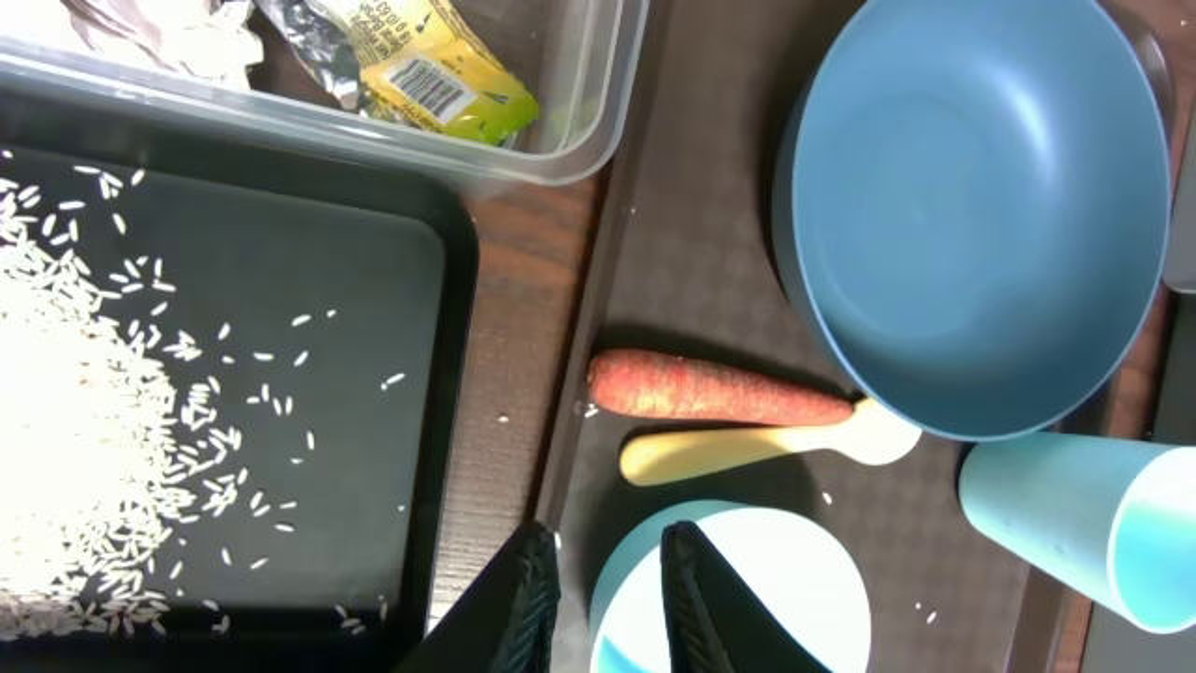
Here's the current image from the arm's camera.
> If the robot picked up the carrot at (649, 384), which horizontal direction would it need to carry it to reach the light blue cup at (1081, 501)?
right
> Vertically in the image, from the carrot at (649, 384) to the light blue cup at (1081, 501): up or down?
down
> Does the carrot at (649, 384) measure over 1.8 inches across?
No.
